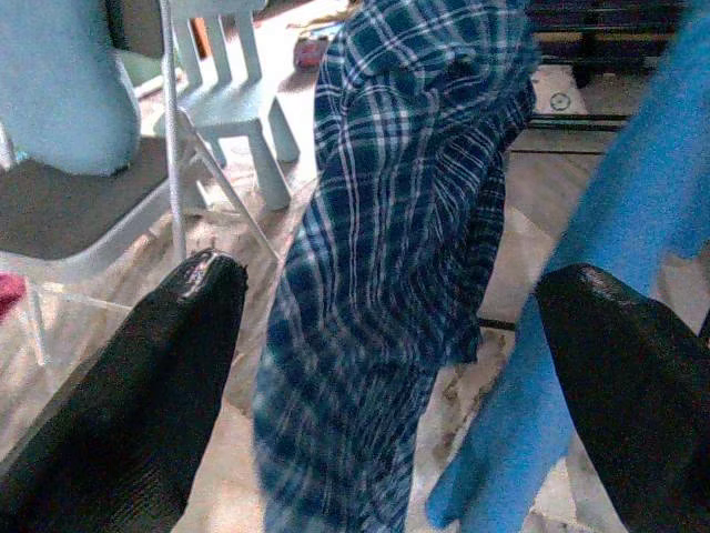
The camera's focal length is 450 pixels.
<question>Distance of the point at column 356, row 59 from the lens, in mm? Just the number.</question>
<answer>189</answer>
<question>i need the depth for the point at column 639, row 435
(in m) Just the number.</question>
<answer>0.069</answer>
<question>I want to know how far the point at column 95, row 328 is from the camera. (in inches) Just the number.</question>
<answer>41.9</answer>
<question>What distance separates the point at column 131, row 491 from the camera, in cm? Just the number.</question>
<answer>6.0</answer>
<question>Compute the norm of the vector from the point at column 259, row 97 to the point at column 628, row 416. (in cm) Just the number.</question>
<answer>124.6</answer>
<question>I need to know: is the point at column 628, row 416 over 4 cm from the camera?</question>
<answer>Yes</answer>
